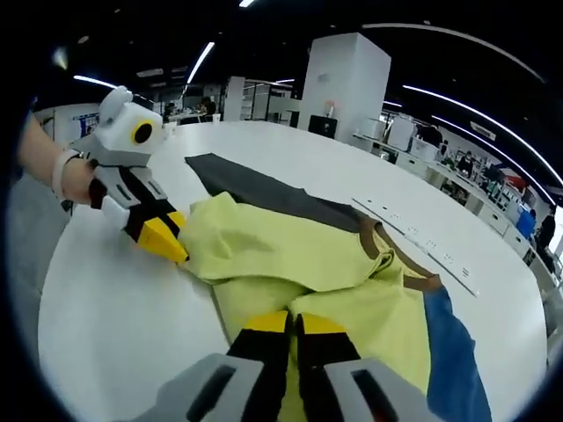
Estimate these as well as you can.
At what distance from the camera does the yellow garment seen at [281, 251] appear?
a) 6.9 cm
b) 14.3 cm
b)
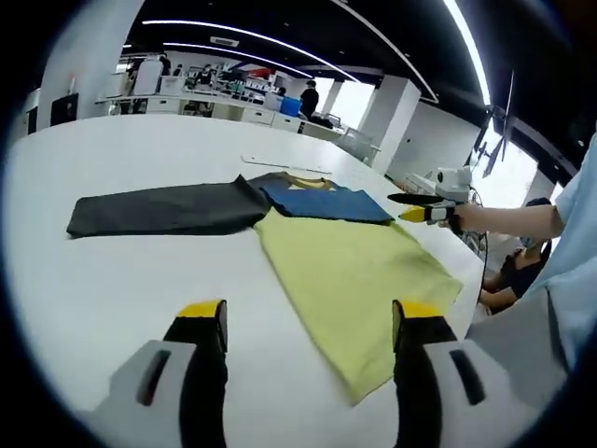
At what distance from the camera does the shirt seen at [354, 271] appear?
a) 26.6 cm
b) 47.5 cm
a)
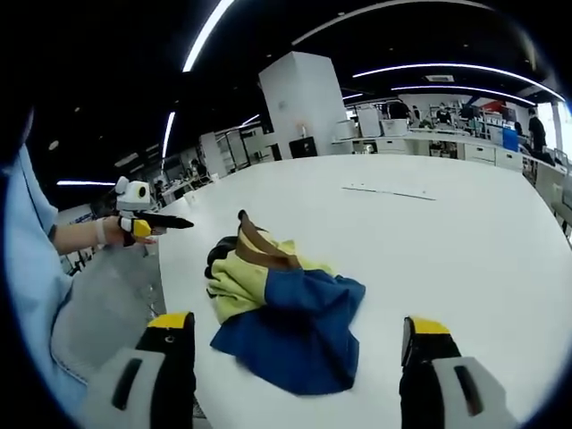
At what distance from the camera does the crumpled garment seen at [277, 308] appear?
a) 13.1 cm
b) 19.1 cm
c) 27.9 cm
d) 40.8 cm
b)
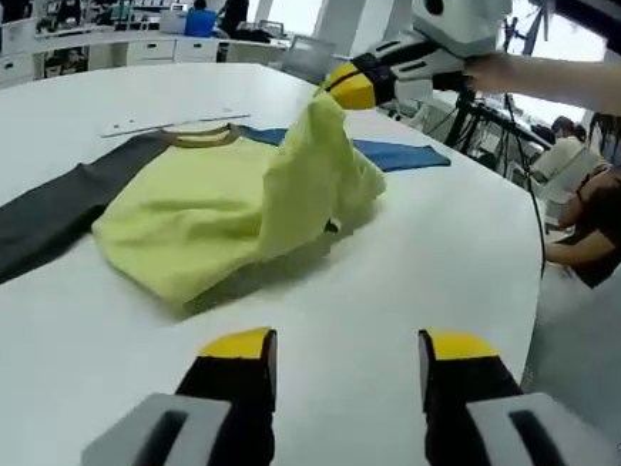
At what distance from the camera does the thin white strip seen at [205, 118] appear?
a) 49.2 cm
b) 84.3 cm
c) 28.6 cm
a)
